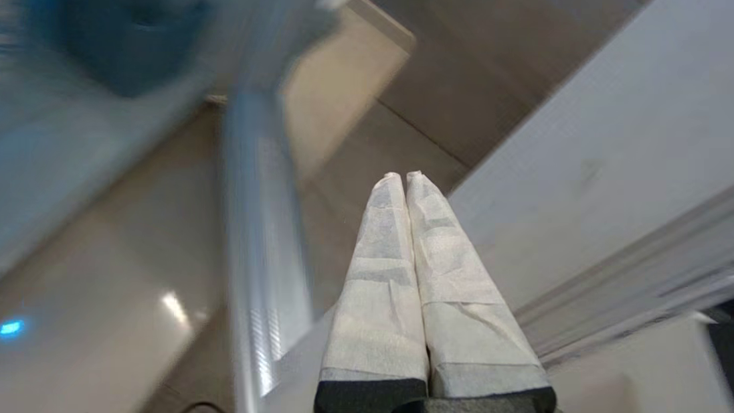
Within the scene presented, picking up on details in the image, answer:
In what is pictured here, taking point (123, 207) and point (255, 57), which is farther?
point (255, 57)

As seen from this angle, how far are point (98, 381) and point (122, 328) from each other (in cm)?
3.9

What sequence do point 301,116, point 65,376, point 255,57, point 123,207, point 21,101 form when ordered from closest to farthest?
point 65,376 < point 21,101 < point 123,207 < point 255,57 < point 301,116

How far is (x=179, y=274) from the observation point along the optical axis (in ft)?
1.204

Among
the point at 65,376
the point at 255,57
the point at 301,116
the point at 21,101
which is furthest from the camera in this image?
the point at 301,116

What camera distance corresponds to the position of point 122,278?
1.120ft

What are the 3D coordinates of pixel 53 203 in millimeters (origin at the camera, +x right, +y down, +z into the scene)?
(-219, -2, 303)

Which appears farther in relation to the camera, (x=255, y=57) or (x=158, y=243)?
(x=255, y=57)

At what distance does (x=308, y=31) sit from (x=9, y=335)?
0.331 m

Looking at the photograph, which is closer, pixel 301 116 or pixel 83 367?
pixel 83 367

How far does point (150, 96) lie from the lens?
15.66 inches

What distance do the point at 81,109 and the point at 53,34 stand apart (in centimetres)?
5.9

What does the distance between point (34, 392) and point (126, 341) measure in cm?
5.8

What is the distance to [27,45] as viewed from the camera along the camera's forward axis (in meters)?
0.342

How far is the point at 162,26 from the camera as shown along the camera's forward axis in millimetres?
343

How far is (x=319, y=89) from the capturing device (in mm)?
641

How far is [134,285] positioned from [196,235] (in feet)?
0.231

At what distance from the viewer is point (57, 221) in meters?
0.321

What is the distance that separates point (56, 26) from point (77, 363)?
25.1cm

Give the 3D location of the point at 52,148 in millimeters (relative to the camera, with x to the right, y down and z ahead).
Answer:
(-232, -42, 320)

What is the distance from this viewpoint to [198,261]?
1.255ft

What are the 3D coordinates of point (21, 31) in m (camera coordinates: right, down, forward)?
(-0.262, -0.132, 0.330)

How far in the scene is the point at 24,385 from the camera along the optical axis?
27.3 centimetres
